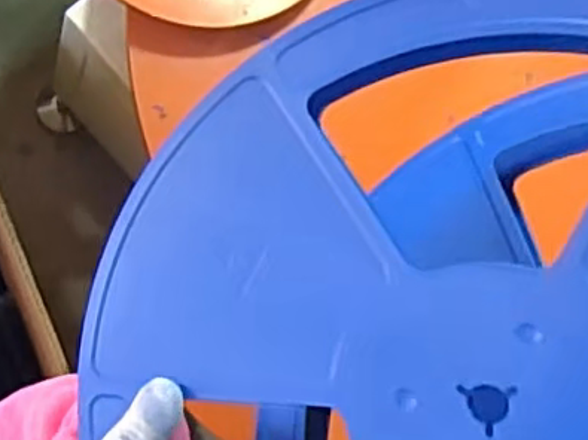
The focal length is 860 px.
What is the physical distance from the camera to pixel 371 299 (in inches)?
13.59

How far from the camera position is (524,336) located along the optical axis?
329mm

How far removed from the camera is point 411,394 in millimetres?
336

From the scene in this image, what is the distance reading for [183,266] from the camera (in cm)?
36.9

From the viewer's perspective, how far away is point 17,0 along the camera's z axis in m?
1.304

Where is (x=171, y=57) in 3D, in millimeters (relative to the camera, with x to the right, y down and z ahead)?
(-116, -151, 792)

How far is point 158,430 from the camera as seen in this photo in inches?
13.66

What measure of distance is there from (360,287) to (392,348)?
25 mm

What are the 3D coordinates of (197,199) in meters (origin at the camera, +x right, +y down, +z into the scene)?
(-0.044, -0.009, 0.374)

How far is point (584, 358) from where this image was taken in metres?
0.323

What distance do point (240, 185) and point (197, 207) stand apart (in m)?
0.021

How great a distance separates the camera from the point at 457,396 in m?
0.332

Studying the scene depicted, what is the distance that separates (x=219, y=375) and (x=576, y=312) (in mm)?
131

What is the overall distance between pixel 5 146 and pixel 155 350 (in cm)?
92.8

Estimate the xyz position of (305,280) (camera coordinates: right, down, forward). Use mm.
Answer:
(2, 24, 355)

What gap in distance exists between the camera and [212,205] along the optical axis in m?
0.371

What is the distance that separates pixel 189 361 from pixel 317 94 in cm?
12.3
